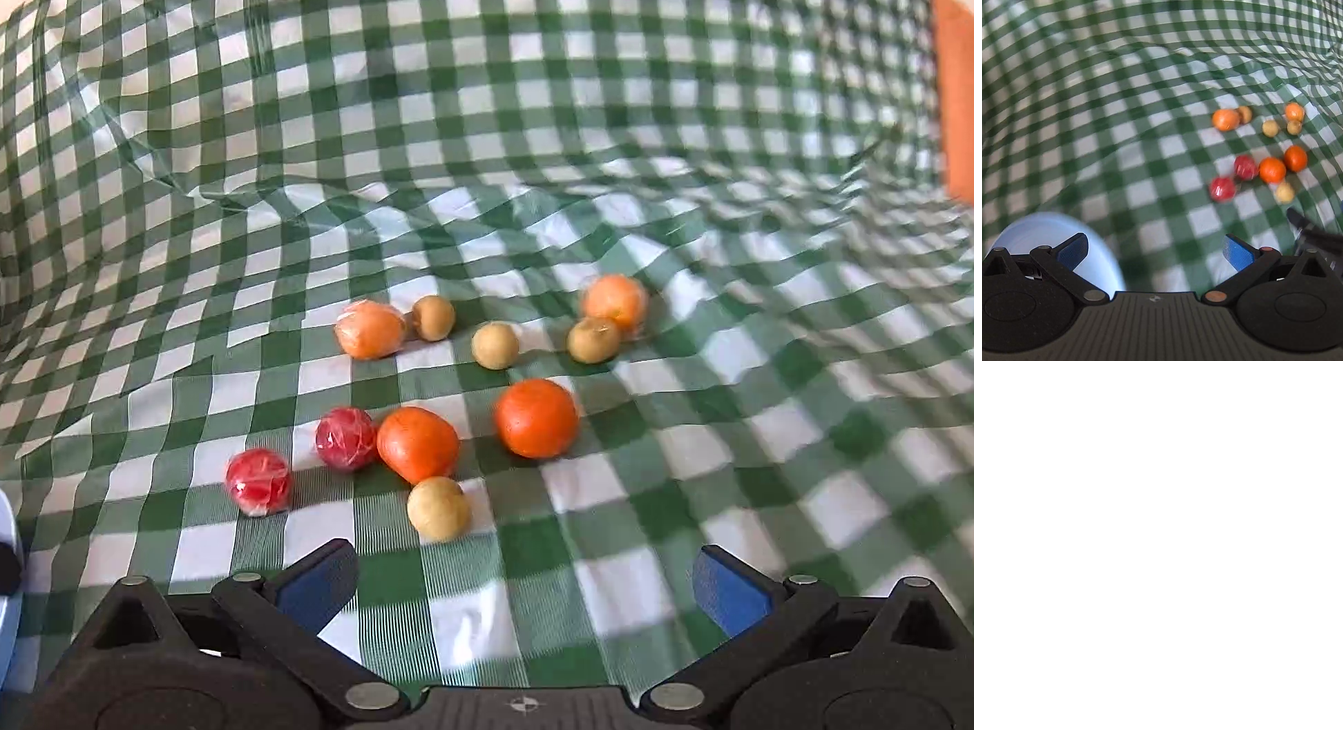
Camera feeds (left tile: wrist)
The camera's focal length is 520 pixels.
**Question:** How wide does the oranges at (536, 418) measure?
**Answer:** 3.8cm

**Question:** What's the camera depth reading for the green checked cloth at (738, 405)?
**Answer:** 26.1cm

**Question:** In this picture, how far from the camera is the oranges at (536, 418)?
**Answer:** 22.8cm

